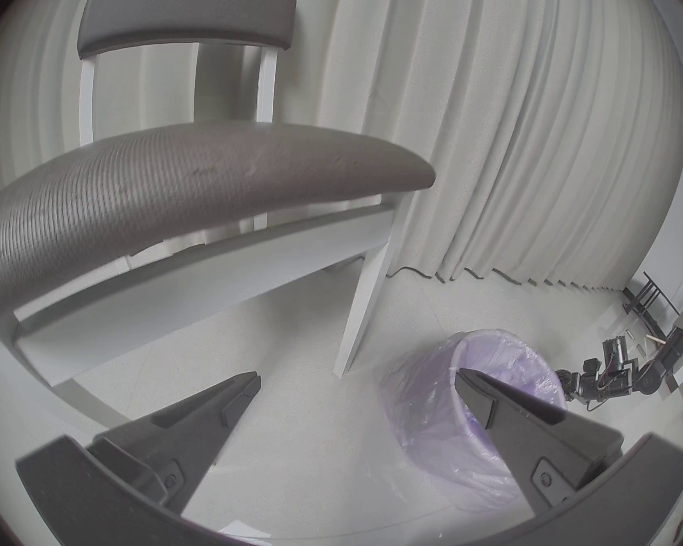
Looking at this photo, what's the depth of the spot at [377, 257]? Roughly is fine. About 10 in
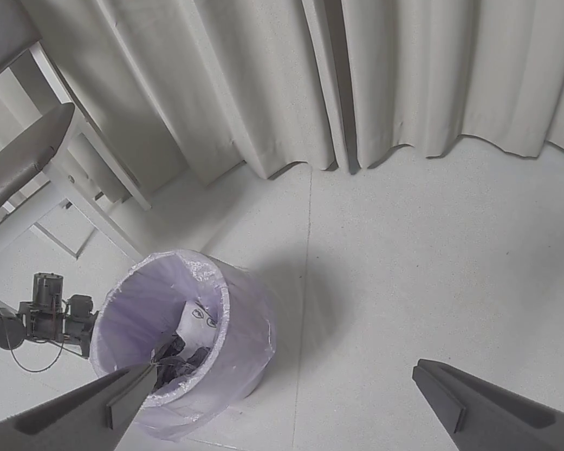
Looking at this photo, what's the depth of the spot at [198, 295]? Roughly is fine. About 17 in
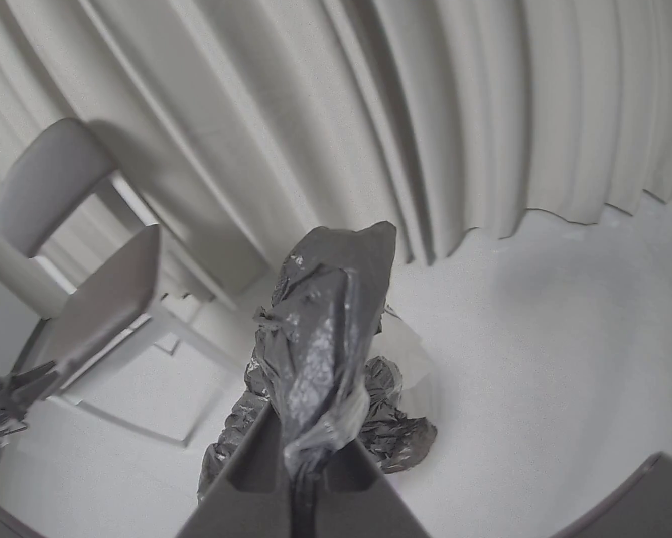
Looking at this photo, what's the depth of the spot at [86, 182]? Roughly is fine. About 17 in
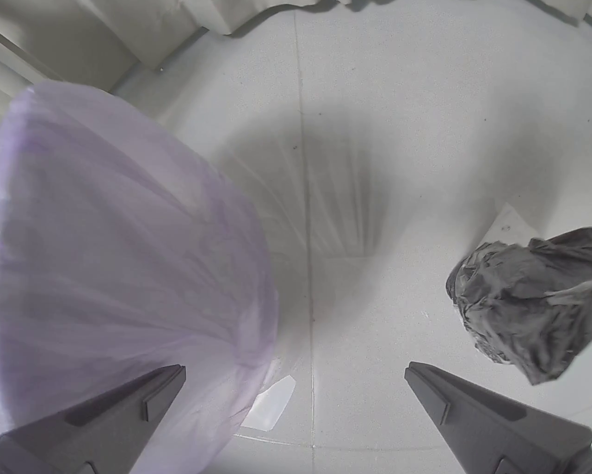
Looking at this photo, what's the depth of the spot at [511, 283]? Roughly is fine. About 4 in
